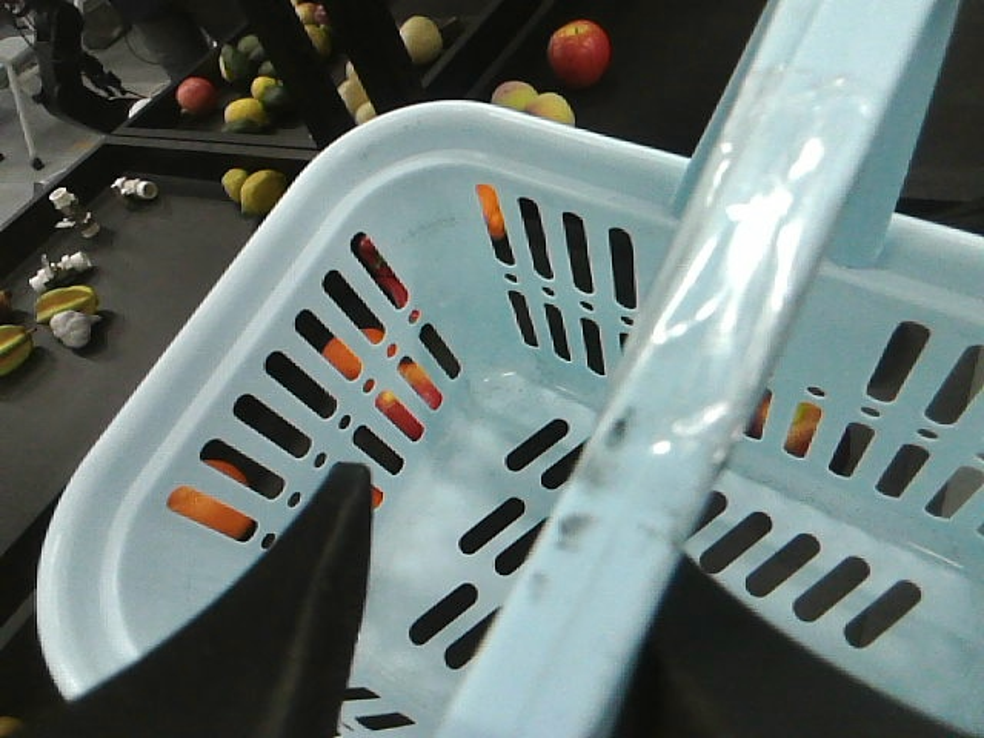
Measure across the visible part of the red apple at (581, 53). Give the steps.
Physical span ≈ 9.1 cm
Endpoints: (548, 53), (609, 53)
Apparent span = 609 - 548 = 61 px
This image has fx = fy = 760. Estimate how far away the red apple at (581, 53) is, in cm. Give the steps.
Distance from the camera = focal length * physical span / apparent span = 760 * 9.1 / 61 = 113.4 cm
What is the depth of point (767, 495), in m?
0.310
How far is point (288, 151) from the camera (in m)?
1.224
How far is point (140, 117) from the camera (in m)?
1.549
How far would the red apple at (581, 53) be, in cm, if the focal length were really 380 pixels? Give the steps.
Distance from the camera = focal length * physical span / apparent span = 380 * 9.1 / 61 = 56.7 cm
